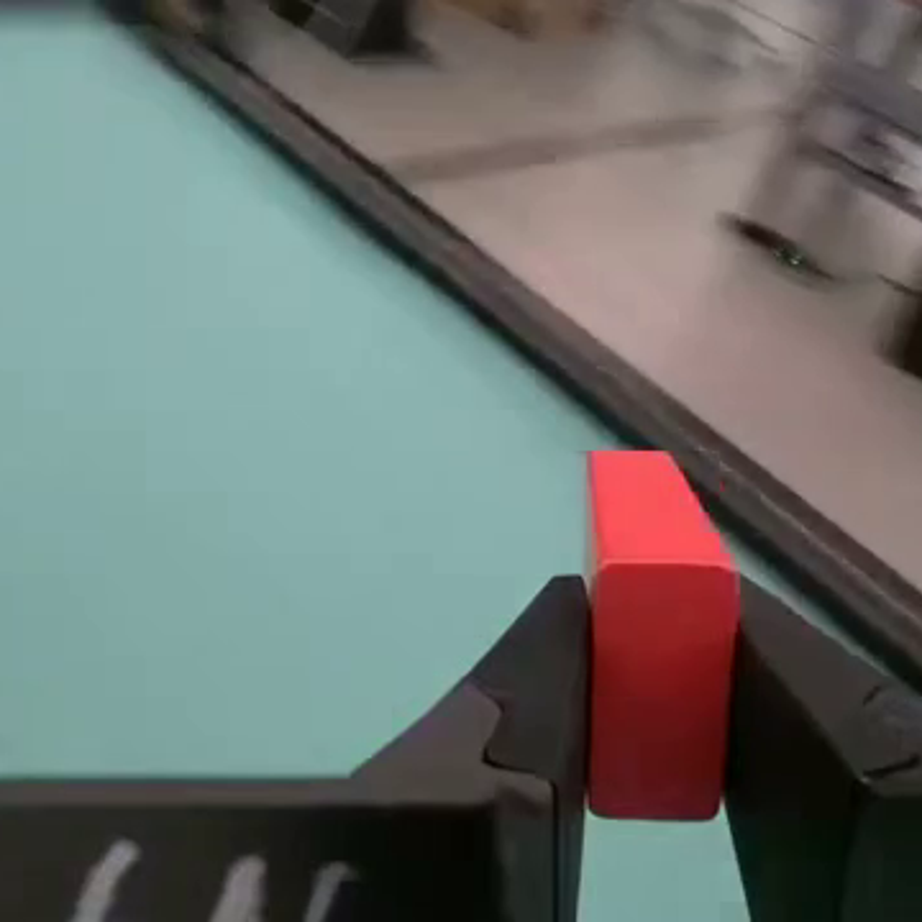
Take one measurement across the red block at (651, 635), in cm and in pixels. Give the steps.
True size ~ 1.4 cm
Edge pixels: (592, 635), (733, 635)
Apparent size = 733 - 592 = 141 px
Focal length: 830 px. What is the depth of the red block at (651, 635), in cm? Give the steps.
Distance from the camera = focal length * true size / apparent size = 830 * 1.4 / 141 = 8.2 cm
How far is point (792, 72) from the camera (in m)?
3.864
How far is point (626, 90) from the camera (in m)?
3.212
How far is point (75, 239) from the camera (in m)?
0.373
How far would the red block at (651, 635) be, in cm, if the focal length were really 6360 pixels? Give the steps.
Distance from the camera = focal length * true size / apparent size = 6360 * 1.4 / 141 = 63.1 cm
